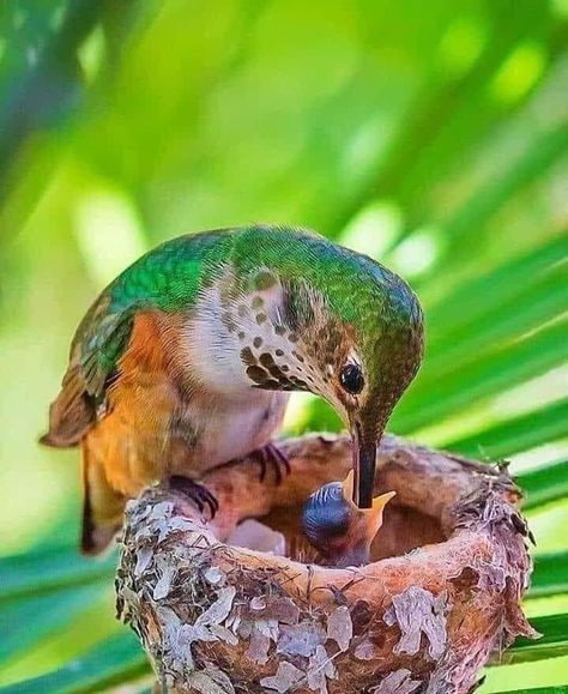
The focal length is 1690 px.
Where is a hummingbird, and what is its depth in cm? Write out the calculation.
Pixel: (228, 362)
Opposite edges: (44, 438), (408, 287)
Size in pixels = sqrt((408 - 44)^2 + (438 - 287)^2) = 394 px
Physical size ≈ 4.4 cm
Distance from the camera = focal length * physical size / size in pixels = 1690 * 4.4 / 394 = 18.9 cm
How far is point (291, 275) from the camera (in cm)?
18.2
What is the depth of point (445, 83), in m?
0.229
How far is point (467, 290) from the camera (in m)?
0.215
